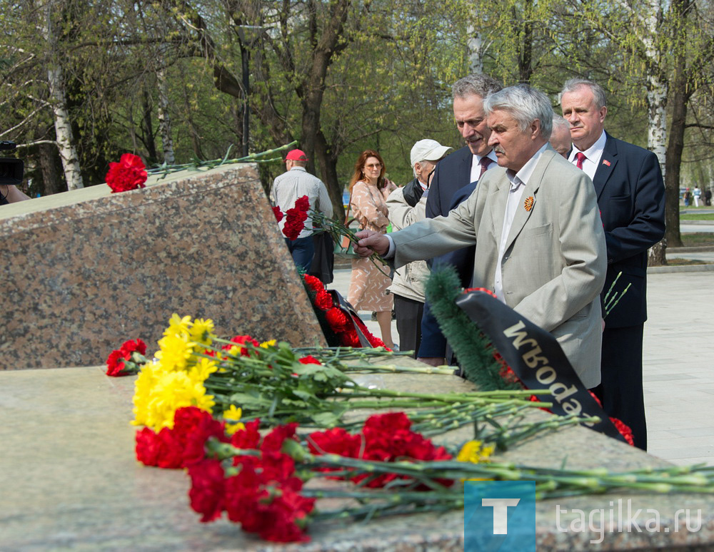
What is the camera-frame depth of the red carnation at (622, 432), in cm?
255.3
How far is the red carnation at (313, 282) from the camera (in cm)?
366.5
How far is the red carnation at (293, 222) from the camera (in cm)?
365.2
